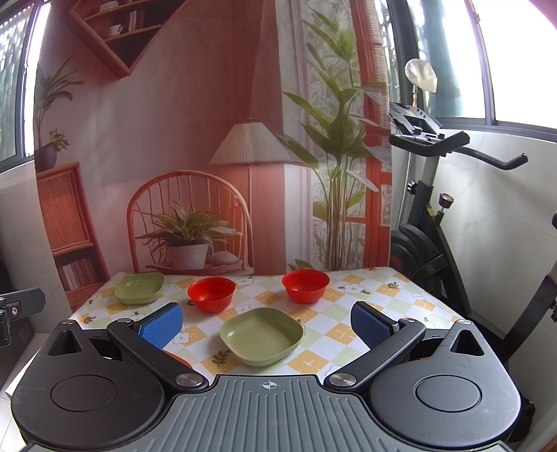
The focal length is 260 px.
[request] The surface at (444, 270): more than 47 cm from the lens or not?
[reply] yes
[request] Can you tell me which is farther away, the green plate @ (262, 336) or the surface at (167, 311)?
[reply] the green plate @ (262, 336)
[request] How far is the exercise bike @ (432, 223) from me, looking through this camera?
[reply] roughly 79.0 cm
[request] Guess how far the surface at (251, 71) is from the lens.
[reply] roughly 66.3 cm
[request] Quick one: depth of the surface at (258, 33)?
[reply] roughly 61.7 cm
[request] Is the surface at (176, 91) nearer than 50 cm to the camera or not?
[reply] no
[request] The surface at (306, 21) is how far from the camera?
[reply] roughly 61.9 cm
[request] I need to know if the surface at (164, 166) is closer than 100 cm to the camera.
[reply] yes
